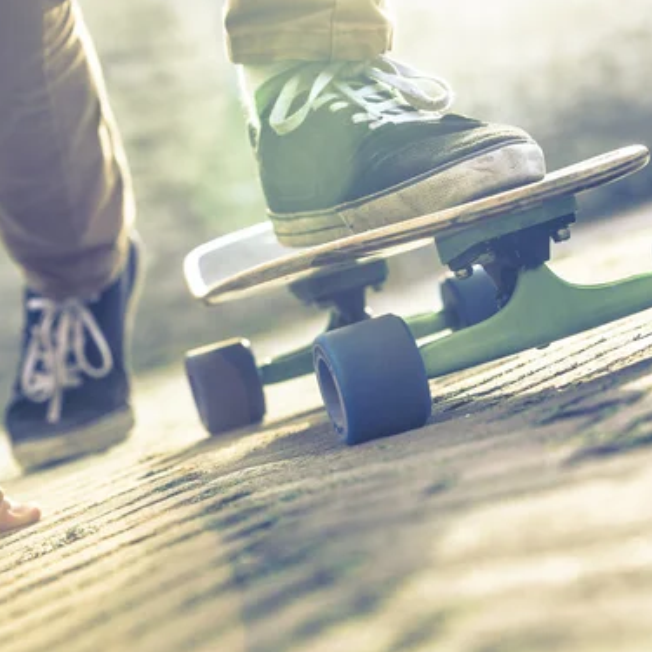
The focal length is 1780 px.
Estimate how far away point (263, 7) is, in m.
1.096
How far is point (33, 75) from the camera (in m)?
1.246
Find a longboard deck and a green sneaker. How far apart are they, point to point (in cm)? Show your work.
Longboard deck: at (292, 265), depth ≈ 103.0 cm
Green sneaker: at (374, 148), depth ≈ 102.7 cm
Offset in the image plane ≈ 8.2 cm
Depth offset = 103.0 − 102.7 = 0.3 cm
Distance = √(offset in the image plane² + depth offset²) = √(8.2² + 0.3²) = 8.2 cm
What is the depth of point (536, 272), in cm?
100.5
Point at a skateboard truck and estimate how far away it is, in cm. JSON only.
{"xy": [517, 315], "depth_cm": 99.6}
